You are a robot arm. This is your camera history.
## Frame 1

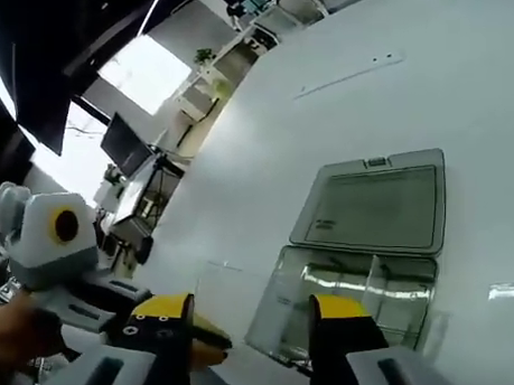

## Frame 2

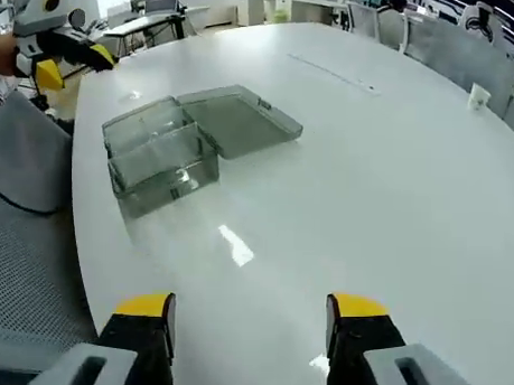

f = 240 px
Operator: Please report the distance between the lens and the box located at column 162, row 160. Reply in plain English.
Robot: Its depth is about 25.5 cm.
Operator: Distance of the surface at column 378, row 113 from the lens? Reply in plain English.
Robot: About 37.9 cm from the camera.
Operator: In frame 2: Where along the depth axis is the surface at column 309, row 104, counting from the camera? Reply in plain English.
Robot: That's 38.4 cm.
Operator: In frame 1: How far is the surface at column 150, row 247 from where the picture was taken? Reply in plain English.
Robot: The camera is 68.6 cm from the surface at column 150, row 247.
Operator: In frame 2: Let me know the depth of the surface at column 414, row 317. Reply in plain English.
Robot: 16.1 cm from the camera.
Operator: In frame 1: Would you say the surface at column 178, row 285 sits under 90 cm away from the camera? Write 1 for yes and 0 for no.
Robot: 1
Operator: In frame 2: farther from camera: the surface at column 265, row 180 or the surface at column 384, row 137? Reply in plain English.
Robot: The surface at column 384, row 137 is more distant.
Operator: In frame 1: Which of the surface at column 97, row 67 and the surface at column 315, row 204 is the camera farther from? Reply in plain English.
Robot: It's the surface at column 97, row 67.
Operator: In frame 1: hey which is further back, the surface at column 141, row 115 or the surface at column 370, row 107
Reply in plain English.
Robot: That's the surface at column 141, row 115.
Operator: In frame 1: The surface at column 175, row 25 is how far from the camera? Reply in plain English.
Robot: Looks like 414.6 cm.
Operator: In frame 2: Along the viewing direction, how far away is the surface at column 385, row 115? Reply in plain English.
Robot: It's 37.7 cm away.
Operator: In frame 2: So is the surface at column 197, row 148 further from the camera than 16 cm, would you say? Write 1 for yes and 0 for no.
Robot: 1
